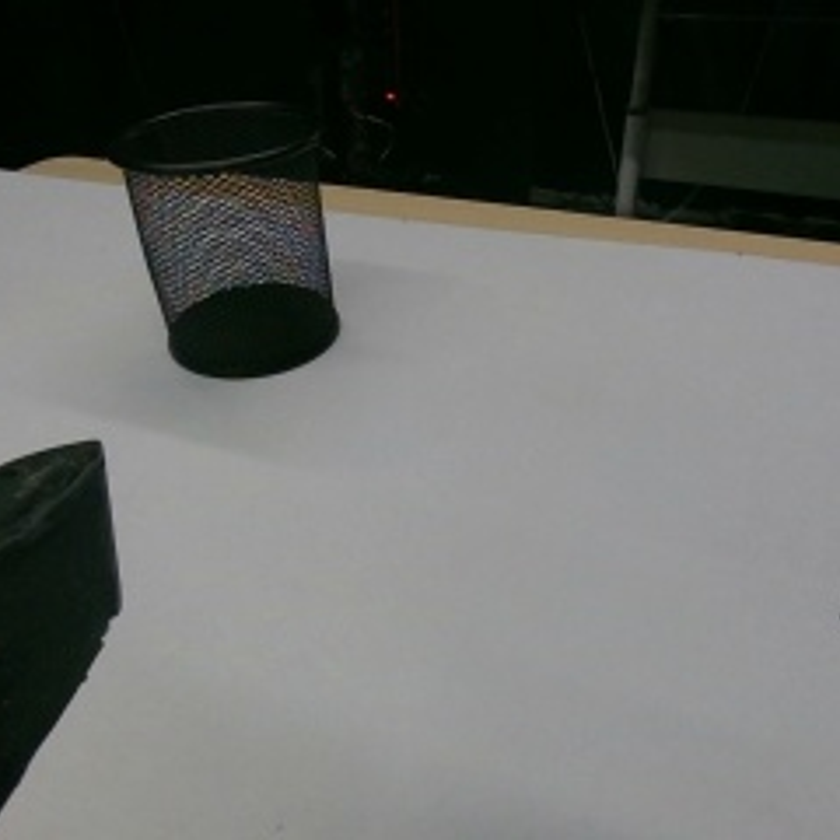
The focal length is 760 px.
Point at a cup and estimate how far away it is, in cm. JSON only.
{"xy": [236, 236], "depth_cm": 30.4}
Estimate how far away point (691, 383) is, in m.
0.32
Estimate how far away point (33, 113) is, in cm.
144.9
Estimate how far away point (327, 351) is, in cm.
35.6
